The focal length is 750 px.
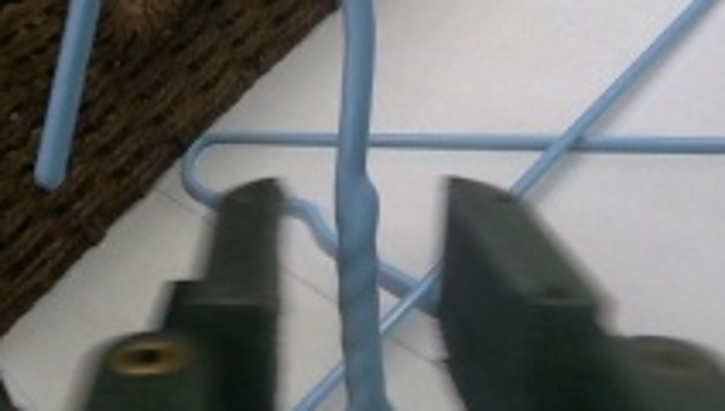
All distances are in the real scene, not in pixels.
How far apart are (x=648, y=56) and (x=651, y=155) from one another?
46 millimetres

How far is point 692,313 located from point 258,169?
0.528 ft

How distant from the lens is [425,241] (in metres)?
0.249

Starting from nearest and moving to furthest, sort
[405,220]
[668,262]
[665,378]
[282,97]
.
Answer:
[665,378], [668,262], [405,220], [282,97]

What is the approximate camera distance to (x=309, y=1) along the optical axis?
12.94 inches

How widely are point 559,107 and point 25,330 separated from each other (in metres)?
0.214

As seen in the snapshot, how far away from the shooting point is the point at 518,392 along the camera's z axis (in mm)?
80

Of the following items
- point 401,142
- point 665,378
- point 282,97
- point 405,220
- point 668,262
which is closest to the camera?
point 665,378

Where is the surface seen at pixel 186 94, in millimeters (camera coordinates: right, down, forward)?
(-72, -46, 299)

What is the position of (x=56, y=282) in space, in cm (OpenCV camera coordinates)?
(-12.1, 3.0, 28.3)

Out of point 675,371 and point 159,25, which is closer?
point 675,371

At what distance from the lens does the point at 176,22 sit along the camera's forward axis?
0.285 meters

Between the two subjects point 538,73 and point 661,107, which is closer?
point 661,107

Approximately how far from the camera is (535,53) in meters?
0.291

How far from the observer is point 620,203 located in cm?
23.9

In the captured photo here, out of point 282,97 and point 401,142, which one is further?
point 282,97

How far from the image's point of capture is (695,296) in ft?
0.699

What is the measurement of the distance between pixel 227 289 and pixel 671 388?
4.4 cm

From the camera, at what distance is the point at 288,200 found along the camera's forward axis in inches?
10.79

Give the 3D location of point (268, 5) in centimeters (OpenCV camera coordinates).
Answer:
(-4.1, -8.5, 31.5)

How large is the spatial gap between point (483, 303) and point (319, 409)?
0.475 feet

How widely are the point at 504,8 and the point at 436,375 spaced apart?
164 millimetres

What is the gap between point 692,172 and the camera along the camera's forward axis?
239 mm
